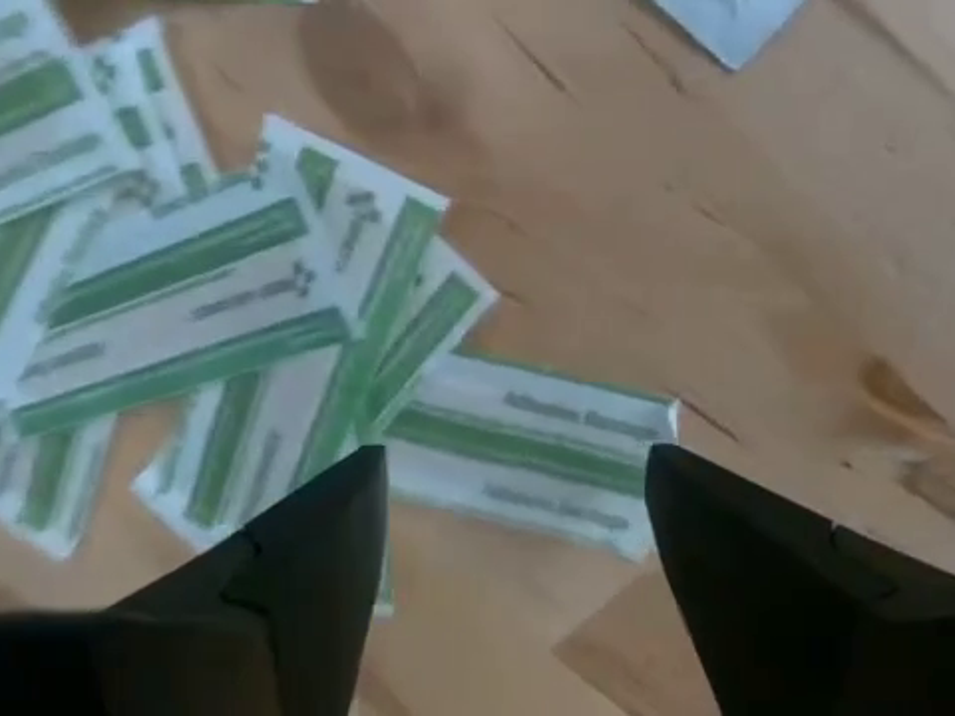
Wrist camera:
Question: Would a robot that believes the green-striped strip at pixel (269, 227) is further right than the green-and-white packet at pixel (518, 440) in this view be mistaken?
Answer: yes

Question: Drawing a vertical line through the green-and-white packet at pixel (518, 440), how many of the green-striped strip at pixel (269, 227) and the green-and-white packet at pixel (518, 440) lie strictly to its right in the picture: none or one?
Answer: none

